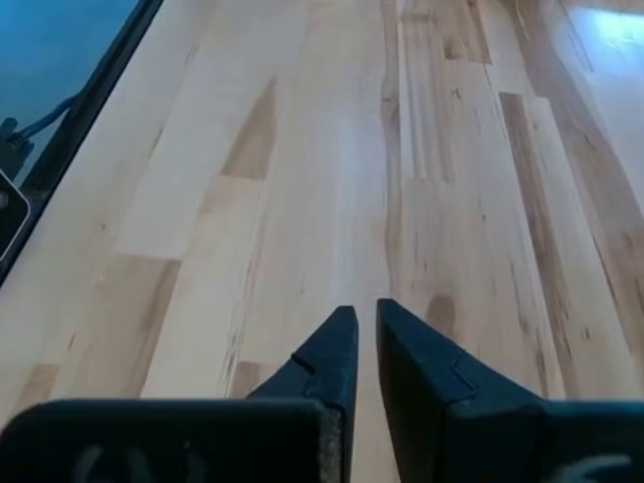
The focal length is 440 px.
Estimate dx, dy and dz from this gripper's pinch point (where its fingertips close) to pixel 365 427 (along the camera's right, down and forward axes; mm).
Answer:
(10, 74, 107)

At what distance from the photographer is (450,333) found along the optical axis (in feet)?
0.809

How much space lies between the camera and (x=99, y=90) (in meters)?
0.339

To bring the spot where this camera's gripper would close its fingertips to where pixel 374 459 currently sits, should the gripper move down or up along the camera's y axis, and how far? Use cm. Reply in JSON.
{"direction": "down", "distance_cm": 8.6}

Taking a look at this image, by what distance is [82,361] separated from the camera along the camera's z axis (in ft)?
0.735

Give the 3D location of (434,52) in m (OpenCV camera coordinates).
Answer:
(0.104, -0.176, 0.402)

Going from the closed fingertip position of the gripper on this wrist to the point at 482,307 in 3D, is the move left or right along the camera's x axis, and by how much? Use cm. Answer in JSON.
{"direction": "right", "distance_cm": 8.4}

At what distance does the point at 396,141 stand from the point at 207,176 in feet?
0.468

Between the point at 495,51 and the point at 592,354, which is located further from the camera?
the point at 495,51

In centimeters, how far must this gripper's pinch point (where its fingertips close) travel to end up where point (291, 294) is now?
14.8

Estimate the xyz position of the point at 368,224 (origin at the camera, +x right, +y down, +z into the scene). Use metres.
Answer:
(0.030, -0.011, 0.285)

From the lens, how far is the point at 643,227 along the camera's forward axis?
0.301 metres

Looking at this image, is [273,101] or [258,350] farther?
[273,101]

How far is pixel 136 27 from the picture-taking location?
39.0 centimetres

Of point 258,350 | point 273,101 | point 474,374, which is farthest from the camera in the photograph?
point 273,101

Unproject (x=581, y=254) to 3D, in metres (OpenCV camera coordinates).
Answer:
(0.172, 0.008, 0.284)

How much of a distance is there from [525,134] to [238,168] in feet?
0.751

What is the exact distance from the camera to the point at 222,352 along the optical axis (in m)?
0.232

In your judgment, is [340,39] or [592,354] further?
[340,39]

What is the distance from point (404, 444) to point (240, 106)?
1.017 ft

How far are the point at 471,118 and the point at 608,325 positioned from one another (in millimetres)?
185

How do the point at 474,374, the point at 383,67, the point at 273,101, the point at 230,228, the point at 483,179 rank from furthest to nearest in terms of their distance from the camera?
the point at 383,67, the point at 273,101, the point at 483,179, the point at 230,228, the point at 474,374

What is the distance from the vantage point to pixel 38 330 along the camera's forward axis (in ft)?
0.759

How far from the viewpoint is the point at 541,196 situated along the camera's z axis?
1.019ft

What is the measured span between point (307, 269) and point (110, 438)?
0.228 meters

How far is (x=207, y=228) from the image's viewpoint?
0.903 feet

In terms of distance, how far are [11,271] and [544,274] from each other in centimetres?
32.1
